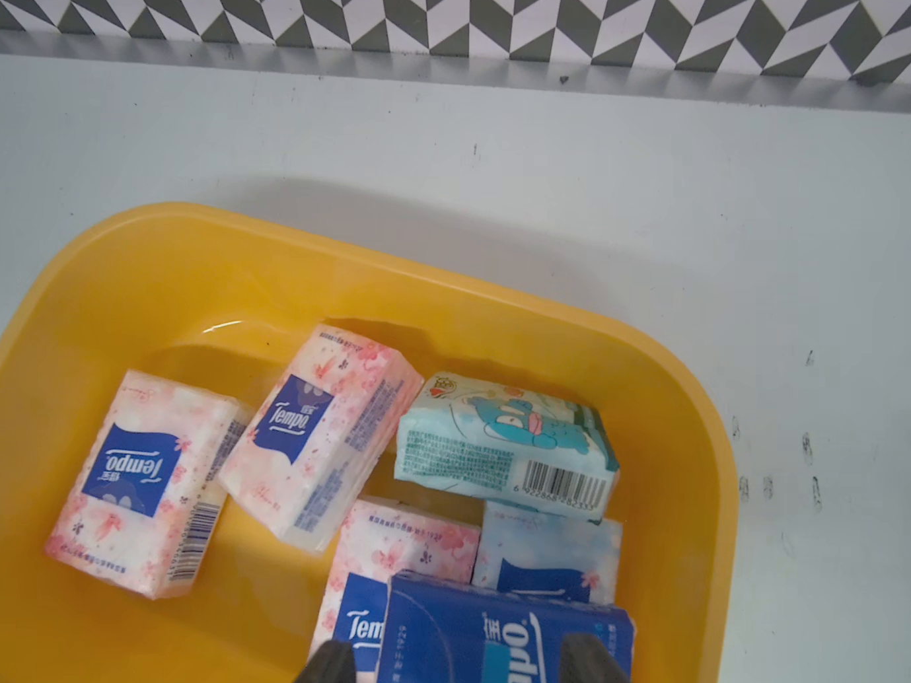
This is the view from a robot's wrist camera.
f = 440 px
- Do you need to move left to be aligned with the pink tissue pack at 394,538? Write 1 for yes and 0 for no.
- 1
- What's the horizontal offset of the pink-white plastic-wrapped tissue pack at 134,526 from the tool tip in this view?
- 11.3 centimeters to the left
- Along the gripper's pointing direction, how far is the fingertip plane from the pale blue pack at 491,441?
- 6.7 centimeters
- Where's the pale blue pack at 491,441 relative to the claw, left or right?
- Right
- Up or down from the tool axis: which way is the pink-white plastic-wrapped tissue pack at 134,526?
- Down
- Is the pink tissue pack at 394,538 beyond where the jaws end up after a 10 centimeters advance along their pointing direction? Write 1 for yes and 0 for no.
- 0
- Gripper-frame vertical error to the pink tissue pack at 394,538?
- 2.7 centimeters down
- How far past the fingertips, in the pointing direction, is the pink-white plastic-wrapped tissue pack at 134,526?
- 6.8 centimeters
